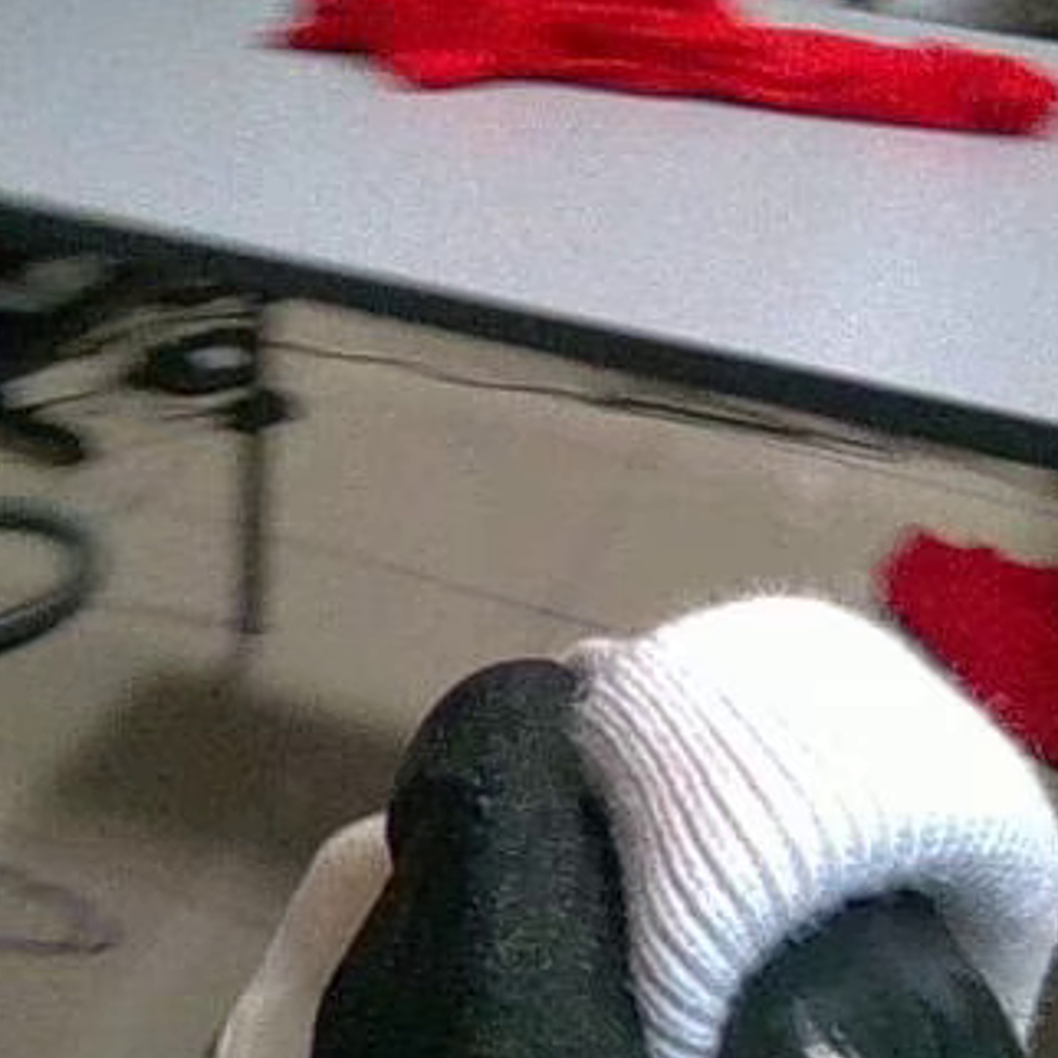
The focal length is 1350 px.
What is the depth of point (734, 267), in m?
0.53
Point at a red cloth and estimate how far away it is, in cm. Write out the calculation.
Pixel: (589, 18)
Edge pixels: (306, 1), (1004, 57)
Span in the image = √((1004 - 306)² + (57 - 1)²) = 700 px
Physical span ≈ 40.1 cm
Depth = focal length · physical span / span in the image = 1350 · 40.1 / 700 = 77.3 cm
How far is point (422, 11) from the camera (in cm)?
73.9
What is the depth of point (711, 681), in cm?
6.9
